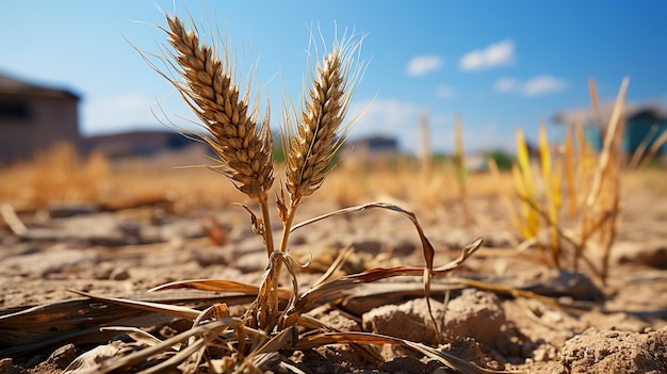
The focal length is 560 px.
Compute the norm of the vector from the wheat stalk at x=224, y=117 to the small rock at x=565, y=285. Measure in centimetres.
31.4 cm
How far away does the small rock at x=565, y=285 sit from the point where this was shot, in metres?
0.434 m
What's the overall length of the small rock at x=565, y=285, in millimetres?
63 mm
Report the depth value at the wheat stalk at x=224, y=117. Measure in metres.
0.244 m
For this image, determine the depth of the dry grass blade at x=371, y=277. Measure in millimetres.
276 mm
